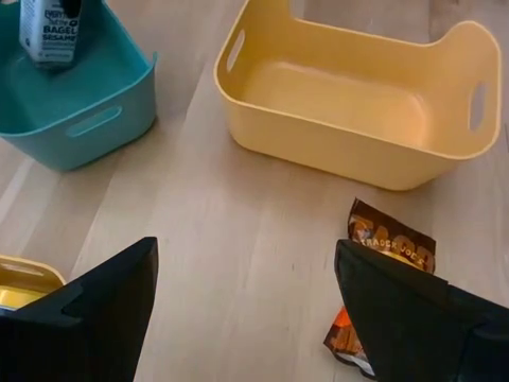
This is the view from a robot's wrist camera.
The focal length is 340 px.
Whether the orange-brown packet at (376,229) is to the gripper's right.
Yes.
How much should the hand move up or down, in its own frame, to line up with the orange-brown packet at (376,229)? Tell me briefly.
Move the gripper 0.063 m down.
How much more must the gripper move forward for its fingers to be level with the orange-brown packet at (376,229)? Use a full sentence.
To be level with the orange-brown packet at (376,229), the gripper must still advance 0.149 m.
